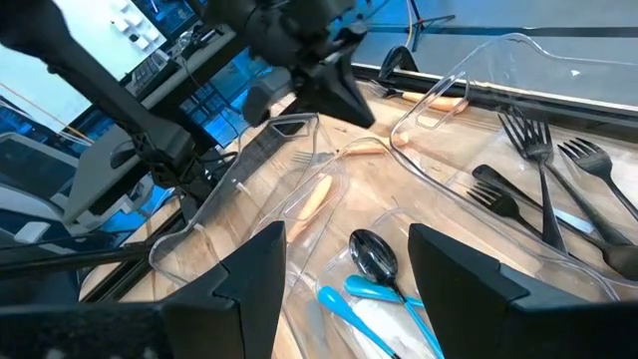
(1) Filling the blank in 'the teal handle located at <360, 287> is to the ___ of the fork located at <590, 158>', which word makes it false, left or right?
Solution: right
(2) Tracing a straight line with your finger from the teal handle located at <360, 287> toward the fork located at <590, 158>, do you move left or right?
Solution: right
